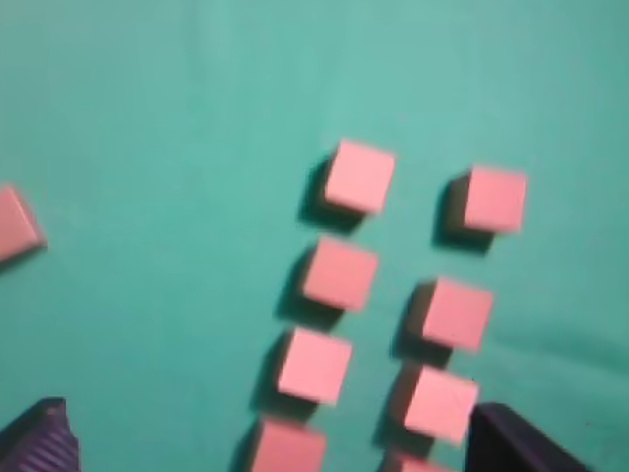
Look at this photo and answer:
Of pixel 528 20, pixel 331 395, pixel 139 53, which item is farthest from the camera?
pixel 528 20

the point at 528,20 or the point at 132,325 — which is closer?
the point at 132,325

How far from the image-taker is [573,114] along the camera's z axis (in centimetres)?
40.5

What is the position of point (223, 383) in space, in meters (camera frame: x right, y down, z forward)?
(-0.046, 0.074, 0.345)

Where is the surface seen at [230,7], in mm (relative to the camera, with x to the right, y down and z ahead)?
(-46, -125, 377)

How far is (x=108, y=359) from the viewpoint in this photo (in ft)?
1.105

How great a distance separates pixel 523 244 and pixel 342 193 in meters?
0.114

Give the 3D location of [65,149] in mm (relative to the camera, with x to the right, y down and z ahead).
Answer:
(-128, -44, 347)

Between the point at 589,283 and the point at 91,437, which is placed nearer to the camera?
the point at 91,437

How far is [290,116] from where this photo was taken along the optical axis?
1.220 feet

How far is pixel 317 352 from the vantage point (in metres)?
0.324

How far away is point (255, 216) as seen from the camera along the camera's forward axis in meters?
0.360

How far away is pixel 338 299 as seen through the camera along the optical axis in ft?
1.080

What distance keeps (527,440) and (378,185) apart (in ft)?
0.807

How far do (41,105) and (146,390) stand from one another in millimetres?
154

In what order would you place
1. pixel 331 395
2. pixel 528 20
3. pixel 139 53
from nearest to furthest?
pixel 331 395
pixel 139 53
pixel 528 20

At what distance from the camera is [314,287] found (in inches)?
12.92

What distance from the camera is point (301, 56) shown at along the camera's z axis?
1.245 ft

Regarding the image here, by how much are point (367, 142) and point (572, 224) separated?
124mm

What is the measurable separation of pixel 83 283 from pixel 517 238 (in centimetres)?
23.3

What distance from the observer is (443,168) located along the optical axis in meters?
0.382

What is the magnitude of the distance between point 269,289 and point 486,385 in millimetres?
126

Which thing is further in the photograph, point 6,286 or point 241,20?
point 241,20
